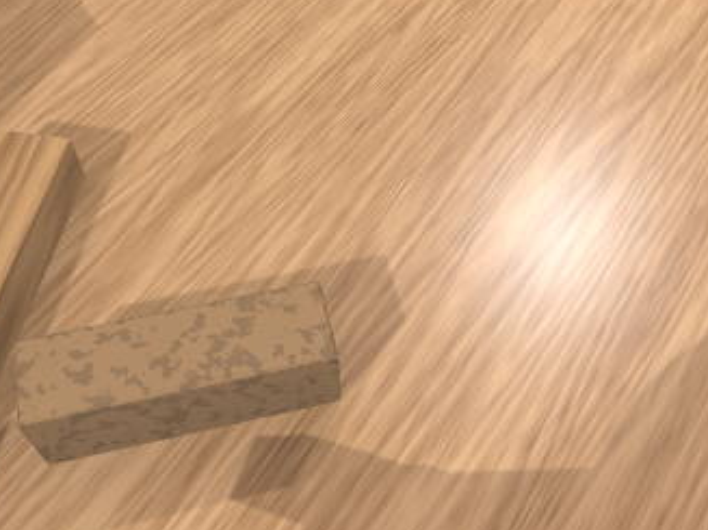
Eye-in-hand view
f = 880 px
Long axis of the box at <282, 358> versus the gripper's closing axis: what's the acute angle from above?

about 13 deg

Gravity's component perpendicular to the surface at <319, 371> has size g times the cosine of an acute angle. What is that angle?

about 88 deg

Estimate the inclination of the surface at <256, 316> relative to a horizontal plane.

about 0 deg

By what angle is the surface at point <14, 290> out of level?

about 89 deg

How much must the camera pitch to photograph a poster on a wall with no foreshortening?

about 56 deg

